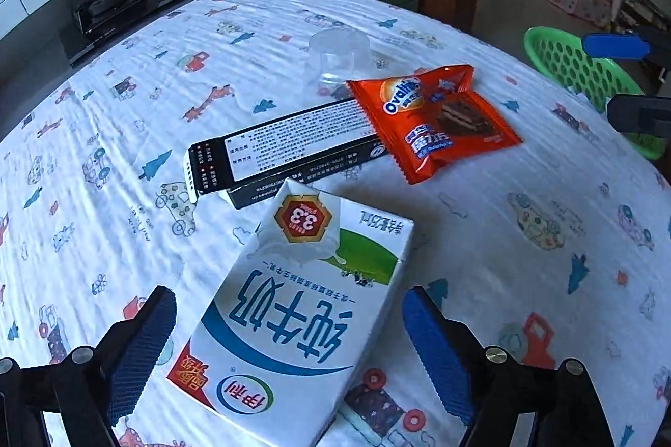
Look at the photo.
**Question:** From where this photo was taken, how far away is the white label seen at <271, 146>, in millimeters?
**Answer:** 191 millimeters

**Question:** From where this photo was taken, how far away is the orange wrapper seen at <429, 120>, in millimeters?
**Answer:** 174 millimeters

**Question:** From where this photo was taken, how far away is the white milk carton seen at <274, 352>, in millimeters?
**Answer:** 109 millimeters

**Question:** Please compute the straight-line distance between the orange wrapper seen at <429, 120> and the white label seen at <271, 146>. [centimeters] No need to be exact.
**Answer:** 10 centimeters

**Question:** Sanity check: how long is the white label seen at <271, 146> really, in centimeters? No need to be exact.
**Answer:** 9 centimeters

